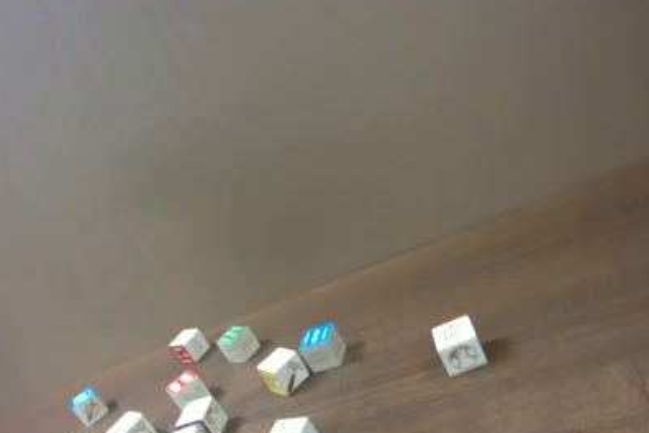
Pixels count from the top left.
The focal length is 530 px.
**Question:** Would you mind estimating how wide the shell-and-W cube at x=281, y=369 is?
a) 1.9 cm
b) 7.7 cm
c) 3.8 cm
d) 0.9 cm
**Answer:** c) 3.8 cm

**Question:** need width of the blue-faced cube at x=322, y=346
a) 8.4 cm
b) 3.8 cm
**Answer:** b) 3.8 cm

